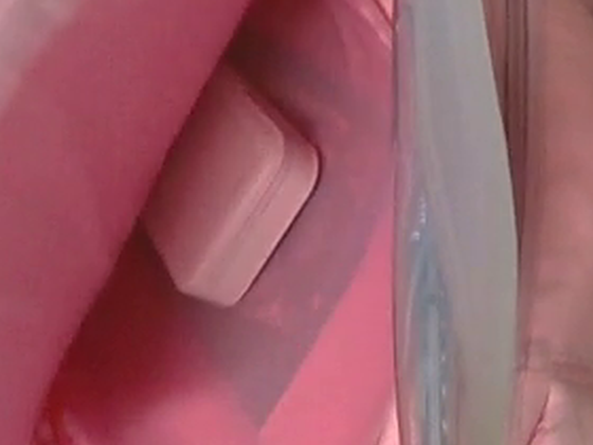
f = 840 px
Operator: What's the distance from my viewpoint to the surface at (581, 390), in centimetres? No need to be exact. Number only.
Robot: 25
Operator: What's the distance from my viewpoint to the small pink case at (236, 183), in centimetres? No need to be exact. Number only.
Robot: 36
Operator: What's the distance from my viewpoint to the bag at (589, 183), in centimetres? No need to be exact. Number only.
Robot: 26
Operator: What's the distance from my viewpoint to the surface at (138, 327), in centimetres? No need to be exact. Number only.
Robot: 39
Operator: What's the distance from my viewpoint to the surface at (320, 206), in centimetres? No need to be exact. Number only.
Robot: 36
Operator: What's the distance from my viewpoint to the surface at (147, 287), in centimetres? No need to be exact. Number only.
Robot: 39
